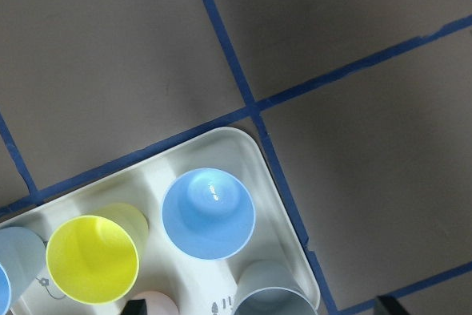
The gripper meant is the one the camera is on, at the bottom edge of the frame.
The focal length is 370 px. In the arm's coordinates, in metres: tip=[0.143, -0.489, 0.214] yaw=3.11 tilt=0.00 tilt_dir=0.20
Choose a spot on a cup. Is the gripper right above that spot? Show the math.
Cup: at (7, 256)
Where the gripper would land: (246, 221)
Gap right in the picture ≈ -0.203 m
Gap up in the picture ≈ -0.026 m
Picture right, in the arm's axes = (cos(yaw), sin(yaw)) = (cos(3.11), sin(3.11)) = (-1.000, 0.032)
Picture up, in the arm's axes = (-sin(yaw), cos(yaw)) = (-0.032, -1.000)
Move = gap right × picture right + gap up × picture up = -0.203 × (-1.000, 0.032) + (-0.026) × (-0.032, -1.000) = (0.204, 0.020) m
Goal = tip + move = (0.143, -0.489) + (0.204, 0.020) = (0.347, -0.469) m
Distance to move = √(0.204² + 0.020²) = 0.205 m
Lined up (within 0.02 m)? 0.205 ≥ 0.02, so no
